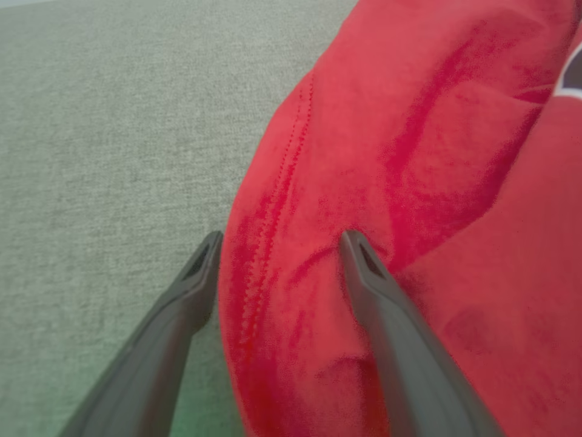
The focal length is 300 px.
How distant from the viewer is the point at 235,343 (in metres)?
0.085

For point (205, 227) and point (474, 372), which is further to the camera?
point (205, 227)

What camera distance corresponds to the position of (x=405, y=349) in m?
0.066

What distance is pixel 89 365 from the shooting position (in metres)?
0.081

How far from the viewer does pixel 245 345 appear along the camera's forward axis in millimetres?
85

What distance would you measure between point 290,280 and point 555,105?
10.6 centimetres

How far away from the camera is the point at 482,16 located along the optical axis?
131mm

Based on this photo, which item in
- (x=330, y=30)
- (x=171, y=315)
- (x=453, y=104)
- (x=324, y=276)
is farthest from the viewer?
(x=330, y=30)

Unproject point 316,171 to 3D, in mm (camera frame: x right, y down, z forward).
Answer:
(10, -18, 113)

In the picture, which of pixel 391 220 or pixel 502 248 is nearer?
pixel 502 248

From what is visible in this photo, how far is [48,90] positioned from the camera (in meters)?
0.145

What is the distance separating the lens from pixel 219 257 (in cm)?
9.6

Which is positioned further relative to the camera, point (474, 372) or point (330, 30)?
point (330, 30)

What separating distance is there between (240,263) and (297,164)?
0.046 m

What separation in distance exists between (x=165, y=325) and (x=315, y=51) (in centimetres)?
16.6

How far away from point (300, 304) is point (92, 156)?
0.348 ft

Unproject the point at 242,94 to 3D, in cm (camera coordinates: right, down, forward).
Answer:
(-2.4, -6.2, 14.7)

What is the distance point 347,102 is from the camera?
0.123m

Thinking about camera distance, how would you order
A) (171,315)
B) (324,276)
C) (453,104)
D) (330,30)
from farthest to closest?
1. (330,30)
2. (453,104)
3. (324,276)
4. (171,315)

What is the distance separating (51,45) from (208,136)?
0.474 feet

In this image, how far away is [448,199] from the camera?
0.107 metres

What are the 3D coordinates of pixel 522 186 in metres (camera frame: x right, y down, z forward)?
(0.071, -0.010, 0.091)

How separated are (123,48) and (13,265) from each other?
142 millimetres
